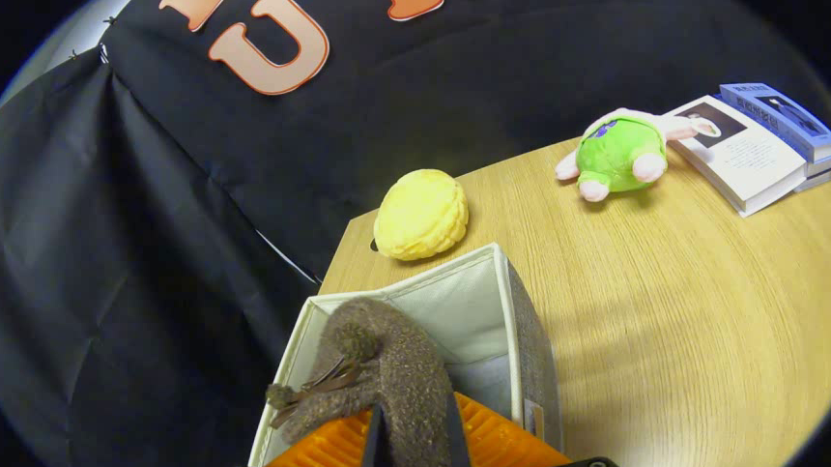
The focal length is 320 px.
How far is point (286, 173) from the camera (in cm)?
79.1
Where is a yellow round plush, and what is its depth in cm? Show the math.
Location: (421, 214)
Opposite edges: (377, 215), (469, 215)
Span in the image = 469 - 377 = 92 px
Real span ~ 14.1 cm
Depth = focal length * real span / span in the image = 320 * 14.1 / 92 = 49.0 cm
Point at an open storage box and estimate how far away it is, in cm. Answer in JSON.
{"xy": [483, 298], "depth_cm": 23.4}
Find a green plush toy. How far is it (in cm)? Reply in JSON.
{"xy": [617, 155], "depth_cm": 31.1}
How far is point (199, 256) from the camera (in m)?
0.729
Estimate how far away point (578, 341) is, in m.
0.289
